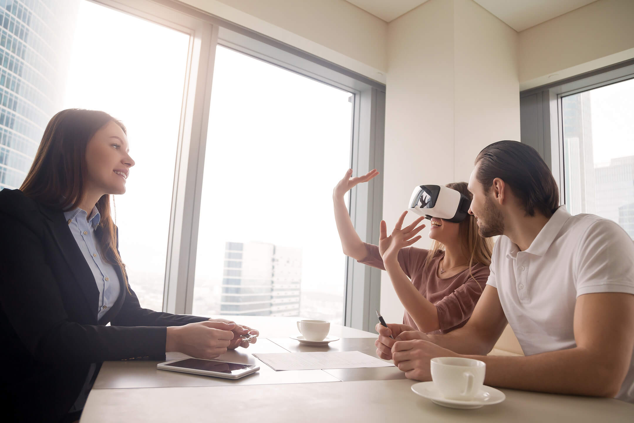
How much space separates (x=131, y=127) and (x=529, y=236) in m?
2.03

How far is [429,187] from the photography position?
172cm

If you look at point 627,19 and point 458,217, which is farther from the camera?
point 627,19

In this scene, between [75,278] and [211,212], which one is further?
[211,212]

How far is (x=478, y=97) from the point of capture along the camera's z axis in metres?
2.88

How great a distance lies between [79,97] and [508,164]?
6.73ft

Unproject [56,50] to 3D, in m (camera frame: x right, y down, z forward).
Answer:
(-1.30, -0.80, 2.07)

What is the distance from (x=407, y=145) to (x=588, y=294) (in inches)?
83.8

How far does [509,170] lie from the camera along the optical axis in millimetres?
1290

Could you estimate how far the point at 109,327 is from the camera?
0.99 m

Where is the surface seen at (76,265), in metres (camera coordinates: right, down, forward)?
(-0.63, 0.14, 1.08)

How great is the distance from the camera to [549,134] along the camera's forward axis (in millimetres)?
3217

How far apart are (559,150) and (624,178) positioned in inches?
20.0

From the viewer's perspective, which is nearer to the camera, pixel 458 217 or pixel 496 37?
pixel 458 217

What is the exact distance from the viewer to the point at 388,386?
0.85m

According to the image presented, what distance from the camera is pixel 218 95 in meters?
2.63

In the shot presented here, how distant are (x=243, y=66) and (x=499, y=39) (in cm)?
190

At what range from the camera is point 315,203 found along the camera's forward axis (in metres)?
3.09

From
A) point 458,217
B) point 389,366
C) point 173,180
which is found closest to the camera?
point 389,366

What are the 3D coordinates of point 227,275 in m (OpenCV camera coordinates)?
(-0.55, 0.40, 2.57)

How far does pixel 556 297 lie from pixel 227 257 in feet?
6.24

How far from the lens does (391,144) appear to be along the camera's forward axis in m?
3.10

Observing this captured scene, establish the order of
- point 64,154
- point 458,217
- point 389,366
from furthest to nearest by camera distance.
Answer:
point 458,217 > point 64,154 > point 389,366
